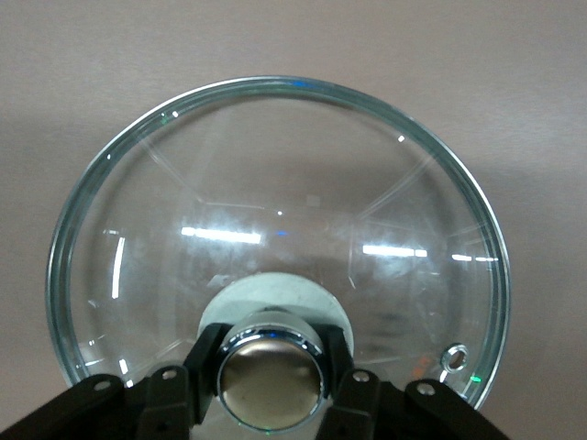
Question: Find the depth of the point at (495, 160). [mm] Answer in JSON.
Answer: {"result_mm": 190}

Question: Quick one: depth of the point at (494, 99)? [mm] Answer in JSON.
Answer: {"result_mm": 183}

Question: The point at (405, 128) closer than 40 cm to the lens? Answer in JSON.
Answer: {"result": true}

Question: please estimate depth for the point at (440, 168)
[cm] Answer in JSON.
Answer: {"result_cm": 18.4}

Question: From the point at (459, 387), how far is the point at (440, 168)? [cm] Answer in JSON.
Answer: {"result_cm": 12.0}

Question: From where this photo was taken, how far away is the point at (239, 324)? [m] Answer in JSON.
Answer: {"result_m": 0.134}

